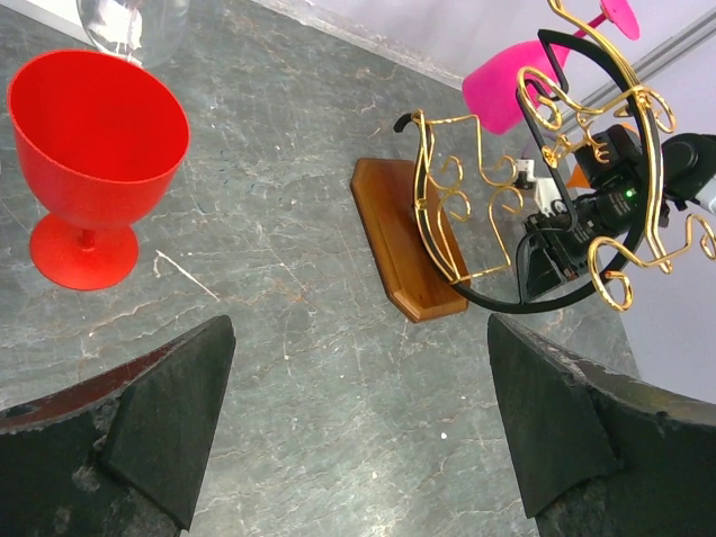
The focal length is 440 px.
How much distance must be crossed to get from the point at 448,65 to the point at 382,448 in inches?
23.72

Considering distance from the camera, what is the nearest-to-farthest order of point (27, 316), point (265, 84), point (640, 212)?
point (27, 316) < point (640, 212) < point (265, 84)

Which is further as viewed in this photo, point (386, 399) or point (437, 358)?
point (437, 358)

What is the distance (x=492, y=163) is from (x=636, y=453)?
71.7cm

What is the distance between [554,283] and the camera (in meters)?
0.567

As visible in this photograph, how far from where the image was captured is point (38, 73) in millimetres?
226

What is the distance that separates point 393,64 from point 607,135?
13.06 inches

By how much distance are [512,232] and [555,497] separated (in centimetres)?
63.1

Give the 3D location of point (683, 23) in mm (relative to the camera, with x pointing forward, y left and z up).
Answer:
(718, -545, 411)

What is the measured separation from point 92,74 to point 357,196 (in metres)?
0.315

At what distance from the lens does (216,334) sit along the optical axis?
13.5 cm

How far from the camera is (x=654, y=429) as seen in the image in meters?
0.060

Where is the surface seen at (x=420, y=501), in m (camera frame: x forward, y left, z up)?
(0.426, -0.061, -0.228)

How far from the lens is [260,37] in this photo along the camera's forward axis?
0.546 metres

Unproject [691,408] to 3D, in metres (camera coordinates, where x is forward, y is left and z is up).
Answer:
(0.070, -0.054, -0.023)

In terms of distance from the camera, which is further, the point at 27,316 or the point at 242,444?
the point at 242,444

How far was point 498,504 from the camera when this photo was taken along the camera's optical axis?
0.474m

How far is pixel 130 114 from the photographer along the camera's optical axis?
27.4 cm

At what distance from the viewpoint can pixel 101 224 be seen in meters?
0.257

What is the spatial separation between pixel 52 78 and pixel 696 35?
3.028 feet

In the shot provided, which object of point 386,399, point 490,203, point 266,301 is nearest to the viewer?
point 266,301

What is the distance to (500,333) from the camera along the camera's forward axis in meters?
0.131

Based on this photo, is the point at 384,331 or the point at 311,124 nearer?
the point at 384,331
